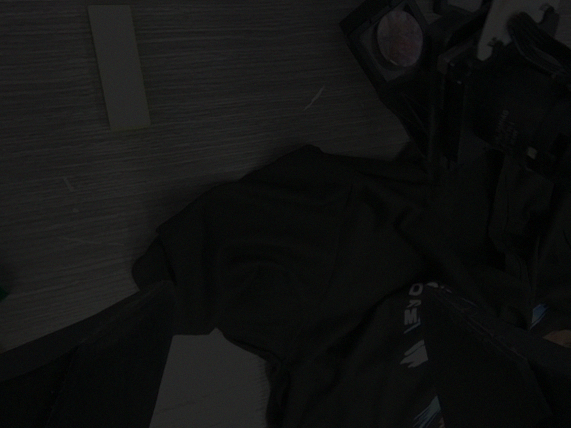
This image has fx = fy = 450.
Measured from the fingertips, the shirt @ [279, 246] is 16 centimeters away.
